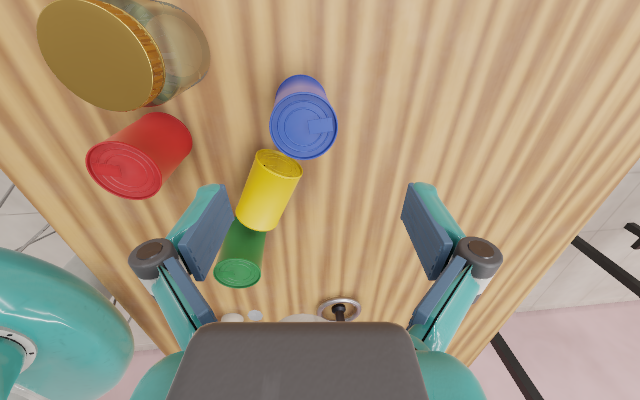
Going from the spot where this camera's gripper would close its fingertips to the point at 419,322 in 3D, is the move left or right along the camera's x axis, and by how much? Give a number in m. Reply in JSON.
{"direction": "right", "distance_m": 0.032}

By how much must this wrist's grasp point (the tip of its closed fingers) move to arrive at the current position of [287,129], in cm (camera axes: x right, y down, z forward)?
(-3.0, -7.0, 10.6)

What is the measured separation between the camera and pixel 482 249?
0.292ft

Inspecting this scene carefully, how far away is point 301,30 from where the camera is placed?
0.902 feet

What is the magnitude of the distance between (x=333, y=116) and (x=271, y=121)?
60mm

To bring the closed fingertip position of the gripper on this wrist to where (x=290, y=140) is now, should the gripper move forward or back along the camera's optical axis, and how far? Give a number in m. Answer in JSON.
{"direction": "forward", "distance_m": 0.112}

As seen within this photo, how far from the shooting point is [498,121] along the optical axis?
1.182 ft

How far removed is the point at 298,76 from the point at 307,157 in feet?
0.36

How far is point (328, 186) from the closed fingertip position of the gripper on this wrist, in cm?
26.5

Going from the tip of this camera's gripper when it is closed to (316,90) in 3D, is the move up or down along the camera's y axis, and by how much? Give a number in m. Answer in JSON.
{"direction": "up", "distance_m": 0.110}

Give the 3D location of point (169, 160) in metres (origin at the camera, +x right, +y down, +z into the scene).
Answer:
(-0.169, -0.044, 0.274)

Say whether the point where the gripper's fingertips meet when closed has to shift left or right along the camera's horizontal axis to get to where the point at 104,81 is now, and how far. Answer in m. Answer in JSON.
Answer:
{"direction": "left", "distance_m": 0.152}

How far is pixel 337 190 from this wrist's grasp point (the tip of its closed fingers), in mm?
272

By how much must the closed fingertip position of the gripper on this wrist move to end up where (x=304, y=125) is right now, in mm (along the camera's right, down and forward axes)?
(-14, -74, 105)

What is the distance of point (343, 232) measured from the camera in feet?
1.52

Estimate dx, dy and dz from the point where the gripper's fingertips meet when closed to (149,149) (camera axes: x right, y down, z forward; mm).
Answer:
(-173, -52, 113)

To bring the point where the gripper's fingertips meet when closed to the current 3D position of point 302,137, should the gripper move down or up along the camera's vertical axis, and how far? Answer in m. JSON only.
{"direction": "up", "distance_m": 0.064}

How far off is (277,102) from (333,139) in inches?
2.56

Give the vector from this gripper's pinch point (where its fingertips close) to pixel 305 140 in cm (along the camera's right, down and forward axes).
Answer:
(-1.3, -6.1, 11.4)

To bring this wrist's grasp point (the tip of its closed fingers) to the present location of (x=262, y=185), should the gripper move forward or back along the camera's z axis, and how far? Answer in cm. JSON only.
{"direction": "forward", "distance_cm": 17.9}
